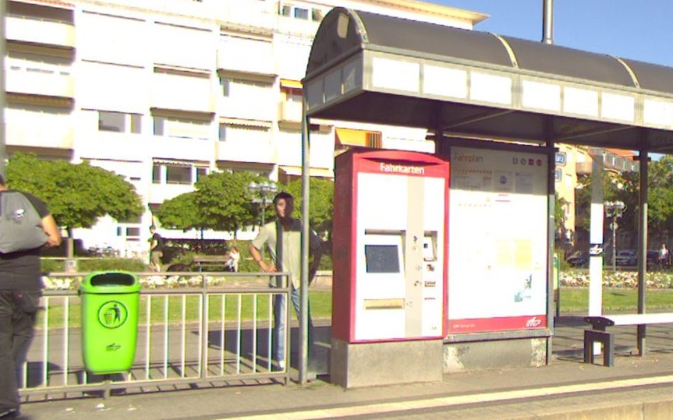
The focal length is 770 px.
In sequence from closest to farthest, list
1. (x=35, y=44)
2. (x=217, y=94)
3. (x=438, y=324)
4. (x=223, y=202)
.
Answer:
1. (x=438, y=324)
2. (x=223, y=202)
3. (x=35, y=44)
4. (x=217, y=94)

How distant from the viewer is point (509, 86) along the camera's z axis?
237 inches

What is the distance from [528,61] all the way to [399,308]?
89.3 inches

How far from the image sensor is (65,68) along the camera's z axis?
48.5 meters

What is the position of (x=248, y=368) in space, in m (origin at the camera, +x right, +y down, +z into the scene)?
(-0.82, 1.46, 7.59)

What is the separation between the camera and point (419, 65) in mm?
5735

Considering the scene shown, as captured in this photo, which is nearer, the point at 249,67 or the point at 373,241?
the point at 373,241

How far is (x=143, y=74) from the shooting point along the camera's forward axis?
4971 centimetres

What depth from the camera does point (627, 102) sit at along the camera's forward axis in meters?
6.46

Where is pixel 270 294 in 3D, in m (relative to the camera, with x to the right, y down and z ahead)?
(-0.61, 0.79, 7.66)

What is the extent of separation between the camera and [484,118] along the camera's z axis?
749 centimetres

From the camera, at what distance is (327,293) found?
21.9 ft

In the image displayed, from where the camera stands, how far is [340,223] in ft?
21.4

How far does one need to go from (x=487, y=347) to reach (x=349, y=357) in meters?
1.63

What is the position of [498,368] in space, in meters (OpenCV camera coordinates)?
(1.54, 1.45, 7.14)

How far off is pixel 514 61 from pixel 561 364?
3.01 metres

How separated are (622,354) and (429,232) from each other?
9.04 ft

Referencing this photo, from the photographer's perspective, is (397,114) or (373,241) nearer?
(373,241)

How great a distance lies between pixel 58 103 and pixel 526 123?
4452 centimetres

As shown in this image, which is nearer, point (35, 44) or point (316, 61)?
point (316, 61)

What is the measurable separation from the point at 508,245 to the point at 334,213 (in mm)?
1906

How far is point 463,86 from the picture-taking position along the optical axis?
5900mm

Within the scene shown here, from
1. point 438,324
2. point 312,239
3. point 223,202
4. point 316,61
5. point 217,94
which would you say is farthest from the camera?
point 217,94
